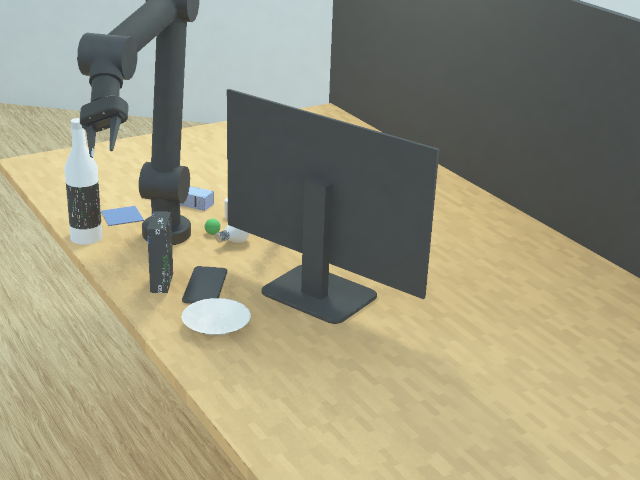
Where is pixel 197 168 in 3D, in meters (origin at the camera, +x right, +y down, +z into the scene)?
(-0.347, -0.203, 2.854)

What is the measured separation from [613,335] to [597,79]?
61.4 centimetres

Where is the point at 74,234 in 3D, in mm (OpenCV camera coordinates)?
(-588, -13, 2412)

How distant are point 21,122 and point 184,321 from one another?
3570 millimetres

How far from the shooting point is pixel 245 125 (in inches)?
86.25

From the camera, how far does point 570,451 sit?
5.834 feet

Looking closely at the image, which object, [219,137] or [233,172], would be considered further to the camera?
[219,137]

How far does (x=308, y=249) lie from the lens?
2169 mm

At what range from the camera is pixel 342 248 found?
84.45 inches

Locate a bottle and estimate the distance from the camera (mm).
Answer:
(82, 190), 2354 mm

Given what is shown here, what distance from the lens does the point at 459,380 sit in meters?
1.962

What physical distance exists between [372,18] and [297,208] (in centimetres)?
110.1

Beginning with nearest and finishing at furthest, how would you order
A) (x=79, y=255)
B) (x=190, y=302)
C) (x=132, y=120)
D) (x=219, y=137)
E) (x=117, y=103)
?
(x=117, y=103) < (x=190, y=302) < (x=79, y=255) < (x=219, y=137) < (x=132, y=120)

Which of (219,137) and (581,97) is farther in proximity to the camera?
(219,137)

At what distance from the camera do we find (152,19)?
2.201m

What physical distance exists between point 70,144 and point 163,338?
10.548 feet

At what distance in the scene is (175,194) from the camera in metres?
2.367

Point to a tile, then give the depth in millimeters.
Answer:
(122, 215), 2558 millimeters

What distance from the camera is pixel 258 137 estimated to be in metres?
2.180
